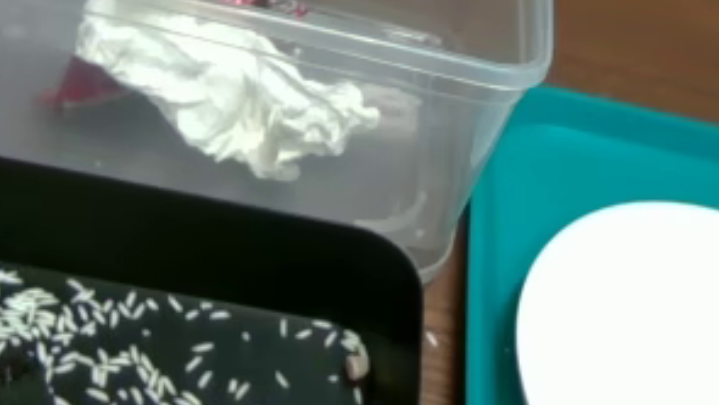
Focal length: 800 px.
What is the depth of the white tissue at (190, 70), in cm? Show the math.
Actual size ≈ 9.4 cm
Opposite edges: (86, 14), (343, 153)
Size in pixels = √((343 − 86)² + (153 − 14)²) = 292 px
Distance = focal length × actual size / size in pixels = 800 × 9.4 / 292 = 25.8 cm
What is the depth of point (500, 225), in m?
0.347
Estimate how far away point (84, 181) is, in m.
0.255
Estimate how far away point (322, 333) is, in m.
0.280
